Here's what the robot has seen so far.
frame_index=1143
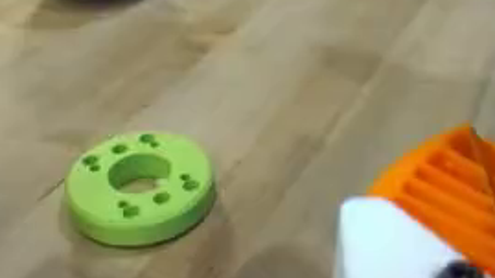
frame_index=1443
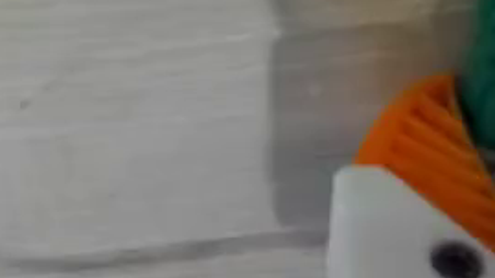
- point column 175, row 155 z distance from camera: 19 cm
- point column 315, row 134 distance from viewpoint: 19 cm
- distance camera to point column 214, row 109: 19 cm
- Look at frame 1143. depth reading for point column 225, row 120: 49 cm
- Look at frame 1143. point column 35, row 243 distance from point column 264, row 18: 31 cm
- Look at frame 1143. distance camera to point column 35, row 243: 40 cm
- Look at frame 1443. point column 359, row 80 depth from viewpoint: 18 cm
